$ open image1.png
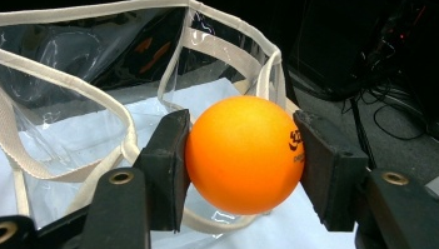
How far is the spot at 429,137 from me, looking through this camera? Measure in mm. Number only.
1439
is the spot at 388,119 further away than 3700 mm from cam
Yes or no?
No
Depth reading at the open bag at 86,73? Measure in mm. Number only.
301
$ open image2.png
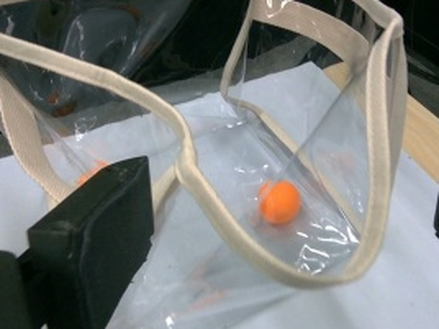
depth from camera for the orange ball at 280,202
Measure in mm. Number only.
313
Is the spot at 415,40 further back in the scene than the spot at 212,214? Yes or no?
Yes
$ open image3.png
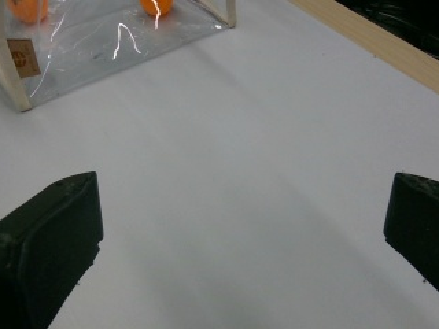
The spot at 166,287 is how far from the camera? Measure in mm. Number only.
189
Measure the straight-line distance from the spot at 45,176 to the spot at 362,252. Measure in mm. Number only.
241
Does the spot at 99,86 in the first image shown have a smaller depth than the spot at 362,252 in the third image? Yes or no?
No
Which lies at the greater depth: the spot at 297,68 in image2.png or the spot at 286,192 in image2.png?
spot at 297,68 in image2.png
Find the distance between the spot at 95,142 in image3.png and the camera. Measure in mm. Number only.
250
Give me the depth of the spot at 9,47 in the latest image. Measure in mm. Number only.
237
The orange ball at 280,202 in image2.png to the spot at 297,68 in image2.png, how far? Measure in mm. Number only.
246
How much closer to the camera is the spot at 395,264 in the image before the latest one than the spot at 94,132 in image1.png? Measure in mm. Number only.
101
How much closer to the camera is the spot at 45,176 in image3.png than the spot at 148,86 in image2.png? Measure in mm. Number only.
107
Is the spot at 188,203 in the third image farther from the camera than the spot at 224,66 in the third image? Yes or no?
No
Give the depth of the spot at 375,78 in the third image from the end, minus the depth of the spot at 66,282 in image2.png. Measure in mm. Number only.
1594
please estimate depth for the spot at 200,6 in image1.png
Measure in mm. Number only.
325
